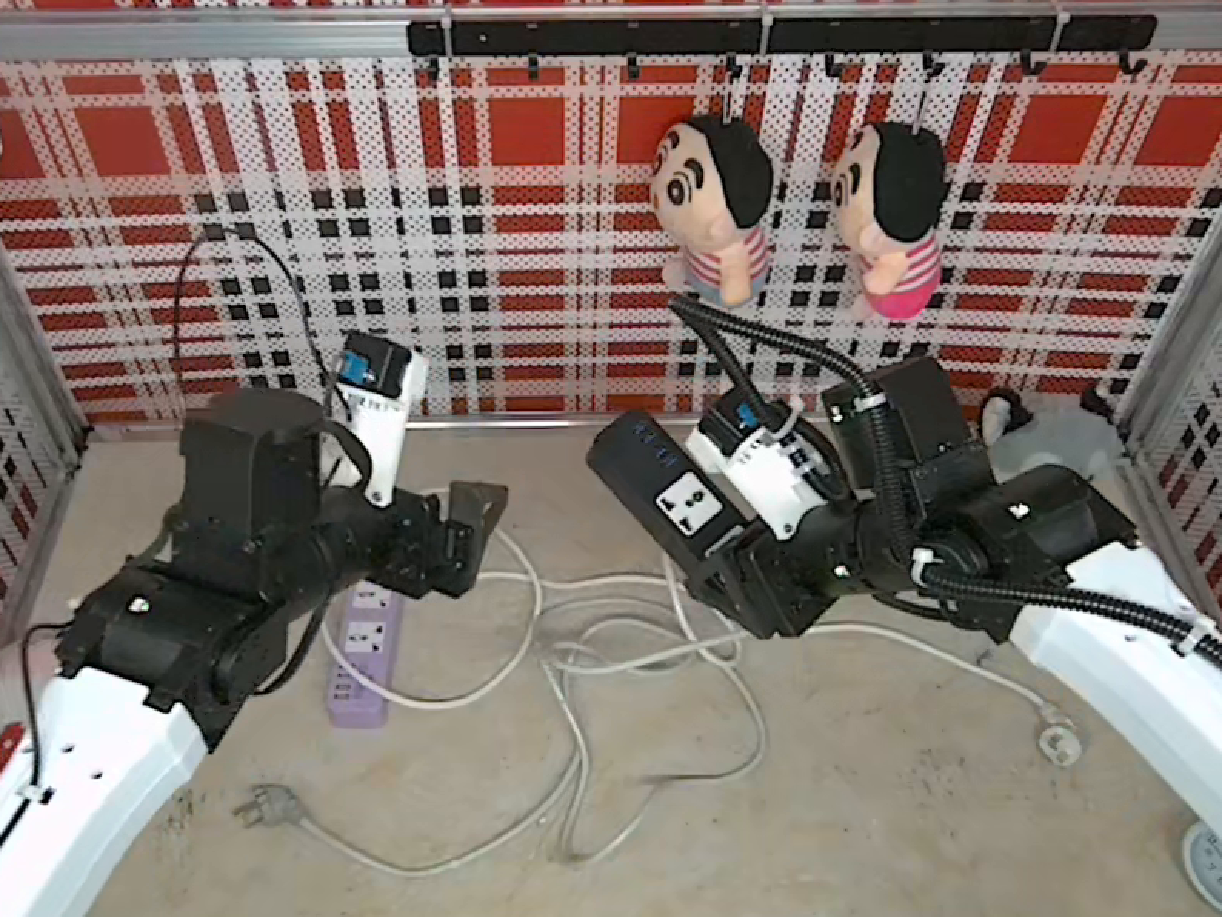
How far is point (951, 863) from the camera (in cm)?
92.2
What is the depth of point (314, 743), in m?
0.987
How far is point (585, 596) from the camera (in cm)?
108.9
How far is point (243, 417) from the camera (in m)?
0.541
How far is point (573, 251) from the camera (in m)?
1.128
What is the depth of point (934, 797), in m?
0.961
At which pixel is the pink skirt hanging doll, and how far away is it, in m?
(890, 193), 0.942 m
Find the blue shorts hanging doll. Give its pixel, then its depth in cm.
(711, 182), 92.6 cm
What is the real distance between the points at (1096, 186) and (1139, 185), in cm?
4.0
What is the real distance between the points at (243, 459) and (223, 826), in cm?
52.5
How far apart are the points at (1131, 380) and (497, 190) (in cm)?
72.4
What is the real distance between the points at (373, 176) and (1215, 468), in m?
0.885
